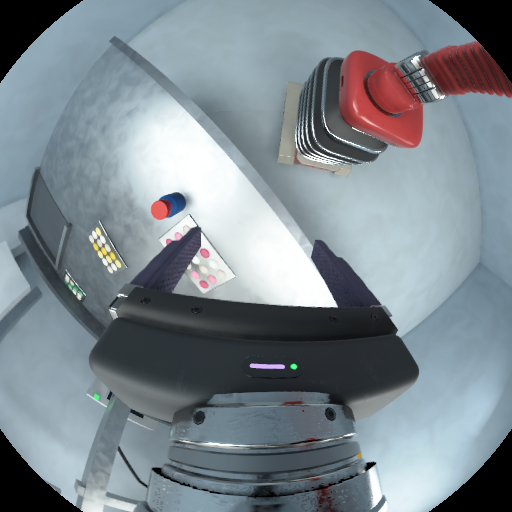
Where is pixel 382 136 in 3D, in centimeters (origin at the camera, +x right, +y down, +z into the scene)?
(41.5, -39.2, 42.2)

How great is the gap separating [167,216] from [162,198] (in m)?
0.048

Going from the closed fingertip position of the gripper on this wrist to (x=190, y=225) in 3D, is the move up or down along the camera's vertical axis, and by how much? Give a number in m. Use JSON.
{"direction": "up", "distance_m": 0.072}

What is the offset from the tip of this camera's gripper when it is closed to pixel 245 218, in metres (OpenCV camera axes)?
(-0.031, -0.088, 0.298)

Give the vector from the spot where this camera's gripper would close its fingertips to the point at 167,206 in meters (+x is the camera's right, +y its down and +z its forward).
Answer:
(-0.206, -0.099, 0.178)

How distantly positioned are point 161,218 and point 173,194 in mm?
82

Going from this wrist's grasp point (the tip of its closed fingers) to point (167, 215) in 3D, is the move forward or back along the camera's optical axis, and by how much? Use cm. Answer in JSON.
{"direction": "forward", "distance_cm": 18.8}

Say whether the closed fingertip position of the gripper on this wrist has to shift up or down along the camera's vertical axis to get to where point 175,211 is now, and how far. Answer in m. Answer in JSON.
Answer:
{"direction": "up", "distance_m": 0.096}

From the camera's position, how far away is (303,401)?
1.43 inches

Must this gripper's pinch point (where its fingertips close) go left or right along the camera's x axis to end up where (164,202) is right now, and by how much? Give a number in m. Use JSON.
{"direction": "left", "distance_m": 0.212}

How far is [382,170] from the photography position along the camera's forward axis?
1.157m

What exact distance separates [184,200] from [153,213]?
0.353 ft

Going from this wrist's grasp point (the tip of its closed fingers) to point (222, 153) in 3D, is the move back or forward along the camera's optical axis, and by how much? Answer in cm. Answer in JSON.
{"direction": "forward", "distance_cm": 22.0}

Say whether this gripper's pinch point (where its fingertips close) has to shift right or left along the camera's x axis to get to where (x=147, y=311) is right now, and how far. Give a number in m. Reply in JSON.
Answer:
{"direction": "left", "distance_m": 0.046}

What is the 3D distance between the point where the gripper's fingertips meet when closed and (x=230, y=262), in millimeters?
369

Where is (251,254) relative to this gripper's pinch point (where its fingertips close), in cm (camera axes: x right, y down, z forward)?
(-1.6, 1.1, 34.6)

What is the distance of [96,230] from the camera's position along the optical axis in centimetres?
49.6

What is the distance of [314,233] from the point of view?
1410 mm

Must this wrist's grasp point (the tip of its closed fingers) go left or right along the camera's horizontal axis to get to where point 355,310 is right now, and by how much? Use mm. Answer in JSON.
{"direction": "right", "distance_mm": 46}

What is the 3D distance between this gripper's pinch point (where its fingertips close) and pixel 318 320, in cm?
14.4
